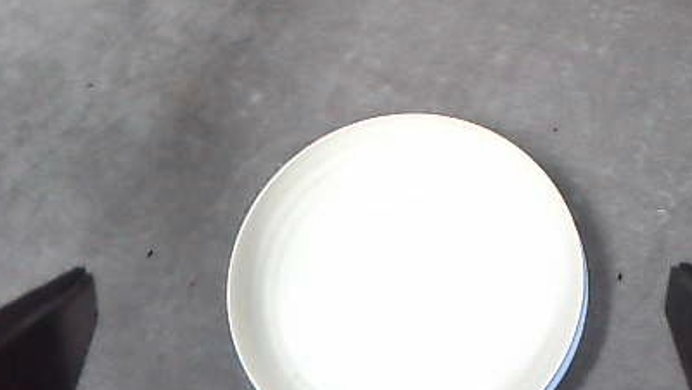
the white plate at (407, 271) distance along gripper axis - 29.1 cm.
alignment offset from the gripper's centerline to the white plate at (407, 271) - Right 1.6 cm and down 18.9 cm.
